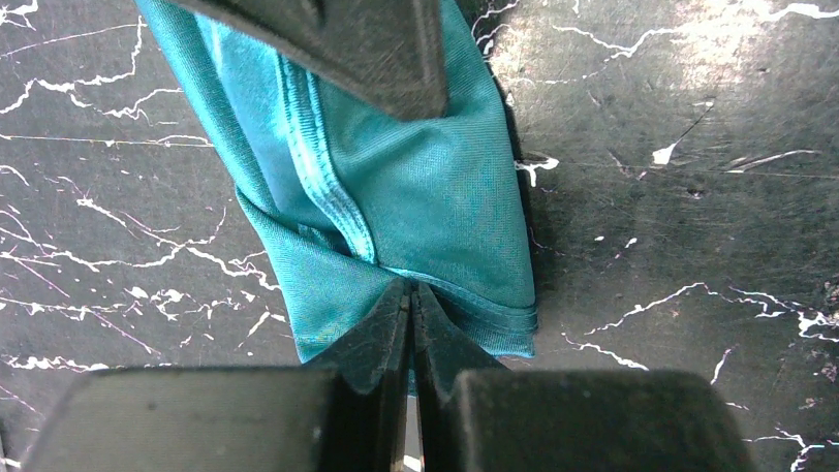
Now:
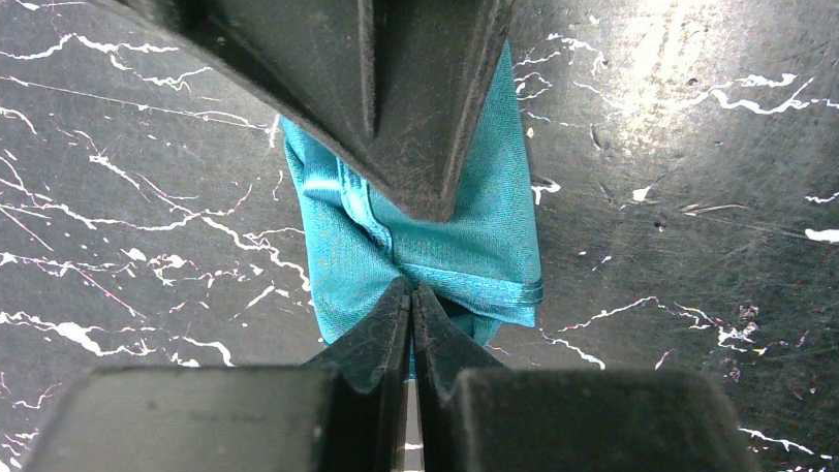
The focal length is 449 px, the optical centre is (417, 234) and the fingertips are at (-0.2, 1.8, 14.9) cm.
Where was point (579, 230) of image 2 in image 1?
[590, 211]
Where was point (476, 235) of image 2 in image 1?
[457, 240]
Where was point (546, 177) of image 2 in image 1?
[538, 151]
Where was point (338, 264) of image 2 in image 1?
[313, 290]
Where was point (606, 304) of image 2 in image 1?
[639, 297]
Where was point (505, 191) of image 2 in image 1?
[485, 181]
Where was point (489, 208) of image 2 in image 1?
[469, 203]
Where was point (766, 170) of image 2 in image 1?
out of view
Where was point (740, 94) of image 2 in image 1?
out of view
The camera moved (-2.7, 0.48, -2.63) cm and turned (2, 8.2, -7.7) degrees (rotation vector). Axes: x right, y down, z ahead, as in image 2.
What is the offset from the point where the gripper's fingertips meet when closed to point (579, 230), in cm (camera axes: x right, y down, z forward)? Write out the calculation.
Match in image 1: (590, 211)
Lens distortion: small
With the camera's turn undone = (590, 211) rotated by (-2, -8.2, 7.7) degrees = (520, 245)
Shift in x = 520 - 579 = -59 px
Pixels from centre = 520 - 417 = 103 px
Depth = (focal length * move right - pixels from centre * move ahead) / shift = (449 * (-2.7) - 103 * (-2.63)) / (-59) = (-1212.3 - (-270.89)) / (-59) = -941.41 / (-59) = 16.0 cm
Right of the camera = (x - centre x) * depth / focal length = (579 - 417) * 16.0 / 449 = 5.8 cm
Down from the camera = (y - centre y) * depth / focal length = (230 - 234) * 16.0 / 449 = -0.1 cm
From the fingertips = (right, down, depth) - fingertips = (5.8, -0.1, 16.0) - (-0.2, 1.8, 14.9) = (6.0, -1.9, 1.1) cm
Between the fingers? no
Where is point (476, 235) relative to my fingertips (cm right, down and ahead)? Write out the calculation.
Match in image 1: (457, 240)
Lens distortion: small
With the camera's turn undone = (457, 240) rotated by (-2, -8.2, 7.7) degrees = (391, 257)
Shift in x = 391 - 476 = -85 px
Pixels from centre = 391 - 417 = -26 px
Depth = (focal length * move right - pixels from centre * move ahead) / shift = (449 * (-2.7) - (-26) * (-2.63)) / (-85) = (-1212.3 - 68.38) / (-85) = -1280.68 / (-85) = 15.1 cm
Right of the camera = (x - centre x) * depth / focal length = (476 - 417) * 15.1 / 449 = 2.0 cm
Down from the camera = (y - centre y) * depth / focal length = (235 - 234) * 15.1 / 449 = 0.0 cm
From the fingertips = (right, down, depth) - fingertips = (2.0, 0.0, 15.1) - (-0.2, 1.8, 14.9) = (2.2, -1.8, 0.2) cm
Between the fingers? maybe
